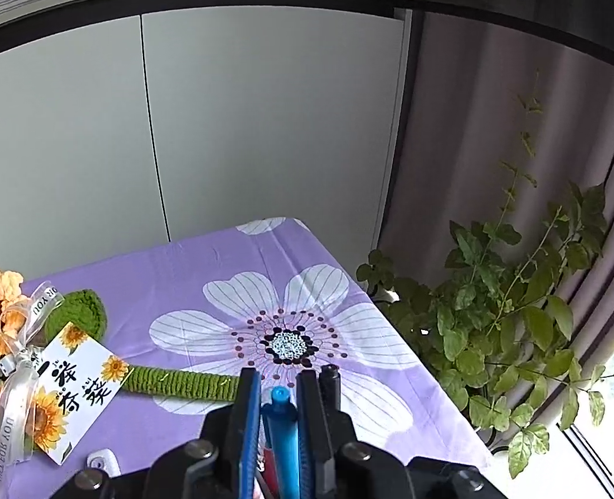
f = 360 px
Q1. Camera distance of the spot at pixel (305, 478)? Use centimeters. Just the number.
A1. 7.6

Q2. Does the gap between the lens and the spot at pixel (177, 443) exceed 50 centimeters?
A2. No.

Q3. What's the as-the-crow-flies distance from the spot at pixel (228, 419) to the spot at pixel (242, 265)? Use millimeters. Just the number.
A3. 357

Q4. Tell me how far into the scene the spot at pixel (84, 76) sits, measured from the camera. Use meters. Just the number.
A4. 0.448

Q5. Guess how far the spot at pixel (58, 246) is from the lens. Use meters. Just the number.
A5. 0.574

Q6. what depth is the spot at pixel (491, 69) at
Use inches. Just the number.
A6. 23.4

